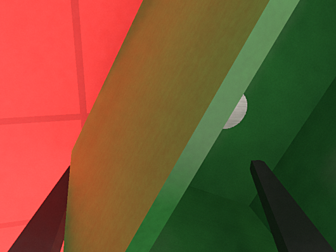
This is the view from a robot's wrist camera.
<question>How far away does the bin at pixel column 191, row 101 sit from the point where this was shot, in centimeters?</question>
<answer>The camera is 4.2 cm from the bin at pixel column 191, row 101.</answer>
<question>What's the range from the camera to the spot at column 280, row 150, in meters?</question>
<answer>Roughly 0.148 m.</answer>
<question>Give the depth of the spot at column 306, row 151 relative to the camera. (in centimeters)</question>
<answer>13.8 cm.</answer>
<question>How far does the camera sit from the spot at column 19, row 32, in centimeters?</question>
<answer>10.0 cm or so.</answer>
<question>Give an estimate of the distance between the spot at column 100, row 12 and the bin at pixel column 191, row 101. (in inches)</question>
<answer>approx 3.1 in</answer>
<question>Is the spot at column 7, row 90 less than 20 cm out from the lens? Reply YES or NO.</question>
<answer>YES</answer>
